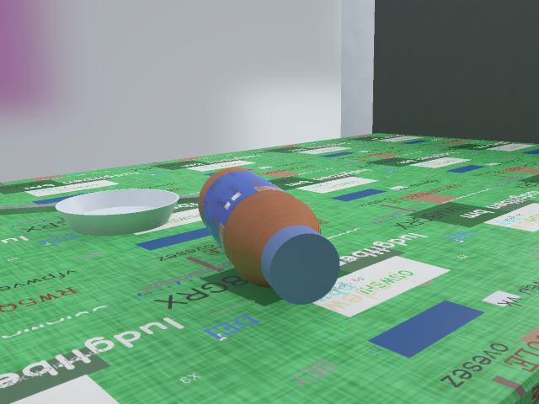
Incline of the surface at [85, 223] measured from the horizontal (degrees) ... 62
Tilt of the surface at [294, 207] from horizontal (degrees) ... 27
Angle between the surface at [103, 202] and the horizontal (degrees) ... 62
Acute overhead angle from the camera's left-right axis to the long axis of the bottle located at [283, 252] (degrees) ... 74
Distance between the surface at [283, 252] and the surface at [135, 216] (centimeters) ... 17
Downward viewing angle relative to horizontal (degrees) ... 13
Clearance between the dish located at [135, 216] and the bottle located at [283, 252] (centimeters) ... 4
